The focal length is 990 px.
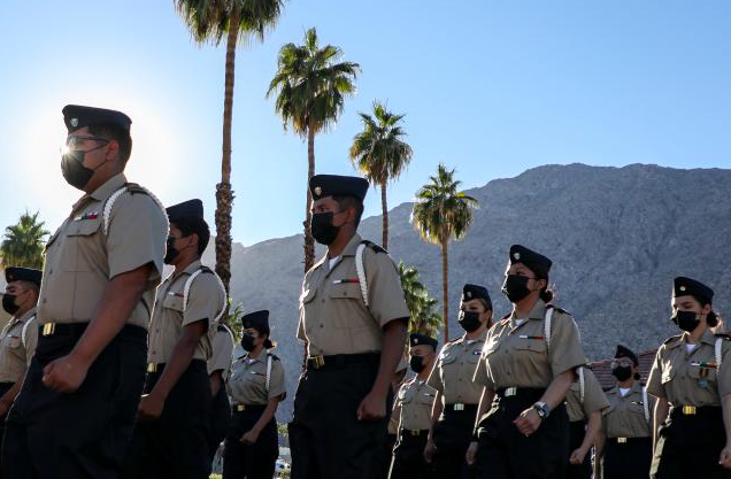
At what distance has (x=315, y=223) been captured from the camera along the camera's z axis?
5126 mm

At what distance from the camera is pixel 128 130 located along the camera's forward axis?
163 inches

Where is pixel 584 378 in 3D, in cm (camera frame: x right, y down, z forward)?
(194, 125, 920)

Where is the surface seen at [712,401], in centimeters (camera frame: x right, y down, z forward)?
(213, 101, 647)

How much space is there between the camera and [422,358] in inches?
415

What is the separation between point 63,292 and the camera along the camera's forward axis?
12.4 feet

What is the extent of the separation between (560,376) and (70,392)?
308 cm

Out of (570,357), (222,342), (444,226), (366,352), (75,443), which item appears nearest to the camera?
(75,443)

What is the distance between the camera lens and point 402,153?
3674cm

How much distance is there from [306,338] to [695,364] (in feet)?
9.65

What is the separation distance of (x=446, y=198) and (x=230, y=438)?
113 feet

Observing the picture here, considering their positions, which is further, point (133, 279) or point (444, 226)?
point (444, 226)

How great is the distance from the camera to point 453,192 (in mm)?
42236

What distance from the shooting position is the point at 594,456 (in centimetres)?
1062

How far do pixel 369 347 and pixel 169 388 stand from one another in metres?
1.40

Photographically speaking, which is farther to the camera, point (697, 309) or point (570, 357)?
point (697, 309)

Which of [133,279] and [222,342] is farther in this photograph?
[222,342]

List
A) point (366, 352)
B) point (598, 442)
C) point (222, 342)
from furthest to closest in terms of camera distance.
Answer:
point (598, 442)
point (222, 342)
point (366, 352)

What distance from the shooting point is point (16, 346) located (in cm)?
787

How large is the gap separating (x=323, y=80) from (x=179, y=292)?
24.5 m

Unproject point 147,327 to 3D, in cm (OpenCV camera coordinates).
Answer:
(-86, 35, 387)

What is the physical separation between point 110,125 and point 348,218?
4.86ft

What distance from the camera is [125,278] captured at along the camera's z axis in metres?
3.63
